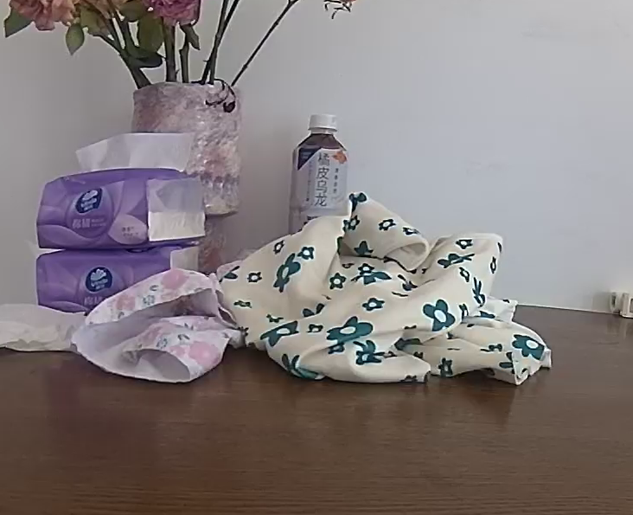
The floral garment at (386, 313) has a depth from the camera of 17.5in.
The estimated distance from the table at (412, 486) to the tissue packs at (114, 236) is 14.9in.
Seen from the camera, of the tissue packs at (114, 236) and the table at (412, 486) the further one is the tissue packs.
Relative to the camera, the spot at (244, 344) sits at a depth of 19.6in.
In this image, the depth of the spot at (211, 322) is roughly 19.4in.
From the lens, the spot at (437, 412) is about 14.6in away.
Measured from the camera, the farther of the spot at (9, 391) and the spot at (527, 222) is the spot at (527, 222).
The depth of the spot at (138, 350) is 17.0in.
